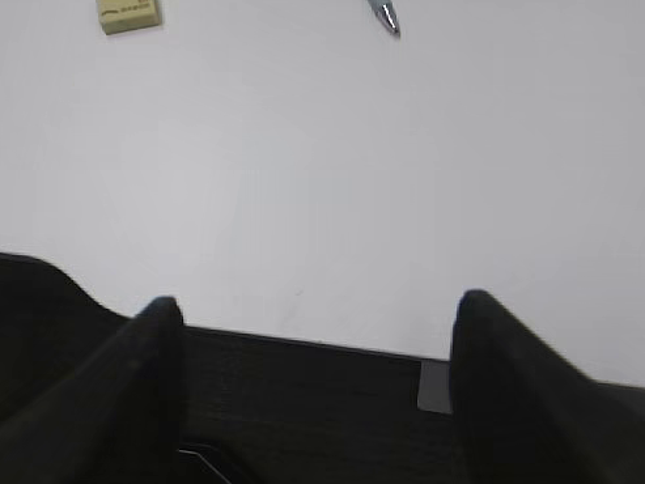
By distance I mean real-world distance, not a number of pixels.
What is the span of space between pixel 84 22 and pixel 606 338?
0.329 meters

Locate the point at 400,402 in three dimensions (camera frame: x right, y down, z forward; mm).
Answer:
(126, 256, 1045)

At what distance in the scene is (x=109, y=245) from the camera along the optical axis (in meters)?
0.331

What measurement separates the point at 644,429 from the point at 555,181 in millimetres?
280

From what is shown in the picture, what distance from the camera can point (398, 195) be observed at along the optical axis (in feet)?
1.106

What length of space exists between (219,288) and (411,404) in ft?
2.563

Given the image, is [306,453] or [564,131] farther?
[306,453]

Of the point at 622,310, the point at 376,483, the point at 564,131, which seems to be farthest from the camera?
the point at 376,483

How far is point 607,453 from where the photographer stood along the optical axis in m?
0.072

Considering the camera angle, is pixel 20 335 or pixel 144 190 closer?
pixel 144 190

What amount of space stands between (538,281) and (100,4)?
28.1 centimetres

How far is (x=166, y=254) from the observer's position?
1.082ft

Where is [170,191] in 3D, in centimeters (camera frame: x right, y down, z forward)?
(-8.0, -2.7, 33.9)

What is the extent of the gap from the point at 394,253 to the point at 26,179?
0.197 metres

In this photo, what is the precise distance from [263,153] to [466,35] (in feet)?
0.446

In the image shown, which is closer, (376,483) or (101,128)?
(101,128)

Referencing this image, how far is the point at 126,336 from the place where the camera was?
0.101m

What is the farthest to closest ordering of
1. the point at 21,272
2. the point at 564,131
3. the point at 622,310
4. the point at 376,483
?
1. the point at 21,272
2. the point at 376,483
3. the point at 564,131
4. the point at 622,310

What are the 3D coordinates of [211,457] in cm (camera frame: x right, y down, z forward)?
(-16.9, 32.6, 100.2)

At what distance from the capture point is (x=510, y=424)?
0.093m

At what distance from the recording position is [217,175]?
0.341m

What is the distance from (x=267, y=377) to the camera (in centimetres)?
105.7

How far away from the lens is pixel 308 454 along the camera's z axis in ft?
3.370
